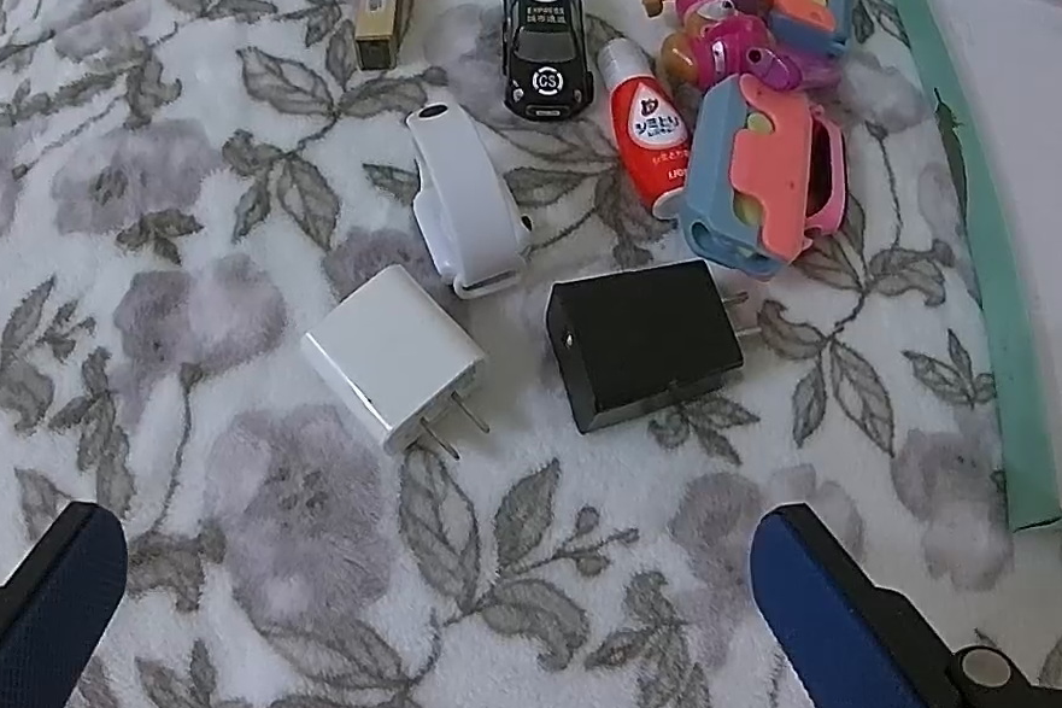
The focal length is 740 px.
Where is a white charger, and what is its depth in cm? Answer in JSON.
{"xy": [387, 347], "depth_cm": 22.1}
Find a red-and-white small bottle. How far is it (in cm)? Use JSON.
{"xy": [655, 141], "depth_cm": 25.4}
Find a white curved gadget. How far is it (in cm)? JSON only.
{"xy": [474, 228], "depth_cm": 22.4}
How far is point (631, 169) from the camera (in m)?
0.263
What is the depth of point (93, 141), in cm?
30.1
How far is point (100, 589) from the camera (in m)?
0.097
